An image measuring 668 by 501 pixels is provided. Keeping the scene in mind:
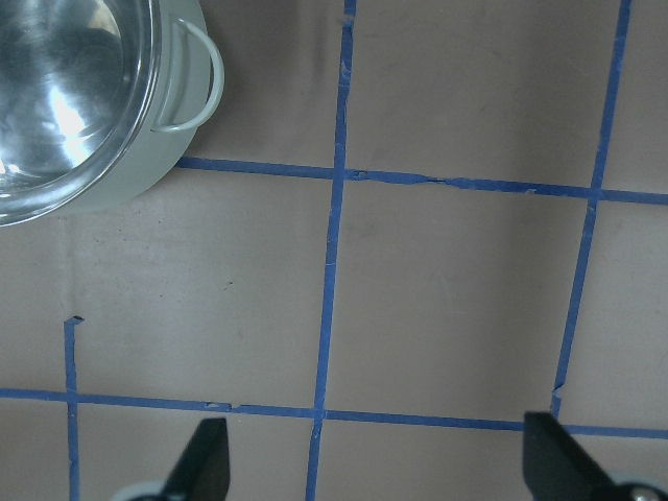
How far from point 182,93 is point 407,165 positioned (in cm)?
20.2

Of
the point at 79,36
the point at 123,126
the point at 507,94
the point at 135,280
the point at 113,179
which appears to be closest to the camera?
the point at 123,126

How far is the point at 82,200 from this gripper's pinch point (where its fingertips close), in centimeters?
28.8

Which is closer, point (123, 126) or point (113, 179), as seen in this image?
point (123, 126)

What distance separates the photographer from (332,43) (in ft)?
1.36

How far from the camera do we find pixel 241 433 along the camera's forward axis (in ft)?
1.60

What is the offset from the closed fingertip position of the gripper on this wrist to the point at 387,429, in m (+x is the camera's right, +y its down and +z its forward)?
(0.040, 0.122, 0.328)

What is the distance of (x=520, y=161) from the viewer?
1.431 ft

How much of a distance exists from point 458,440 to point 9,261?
468mm

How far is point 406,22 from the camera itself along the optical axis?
16.23 inches

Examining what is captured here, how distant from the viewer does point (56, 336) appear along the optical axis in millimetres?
466

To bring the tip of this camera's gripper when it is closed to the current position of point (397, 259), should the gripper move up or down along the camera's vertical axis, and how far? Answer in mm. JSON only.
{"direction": "up", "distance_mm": 49}

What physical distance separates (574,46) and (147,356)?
481 millimetres

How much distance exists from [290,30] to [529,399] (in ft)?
1.35

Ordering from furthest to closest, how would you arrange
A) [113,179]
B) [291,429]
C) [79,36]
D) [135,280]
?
[291,429]
[135,280]
[79,36]
[113,179]

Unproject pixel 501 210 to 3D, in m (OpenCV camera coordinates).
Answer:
(0.151, -0.037, 0.445)

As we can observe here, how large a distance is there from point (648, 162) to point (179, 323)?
45.9 cm

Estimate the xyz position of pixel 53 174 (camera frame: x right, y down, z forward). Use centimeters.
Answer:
(-22.2, -6.0, 38.1)

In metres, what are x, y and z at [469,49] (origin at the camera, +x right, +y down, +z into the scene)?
(0.114, -0.173, 0.417)

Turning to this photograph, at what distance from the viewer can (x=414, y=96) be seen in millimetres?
424

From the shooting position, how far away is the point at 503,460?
49.6 cm

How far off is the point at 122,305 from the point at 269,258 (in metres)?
0.15

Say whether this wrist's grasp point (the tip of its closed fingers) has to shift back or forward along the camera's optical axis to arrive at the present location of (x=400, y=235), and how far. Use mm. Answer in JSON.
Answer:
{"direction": "forward", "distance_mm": 289}

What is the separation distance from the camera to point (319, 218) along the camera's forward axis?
1.461 ft

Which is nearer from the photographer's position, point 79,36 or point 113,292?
point 79,36

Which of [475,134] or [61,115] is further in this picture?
[475,134]

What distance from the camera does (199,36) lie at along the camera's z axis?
0.30 meters
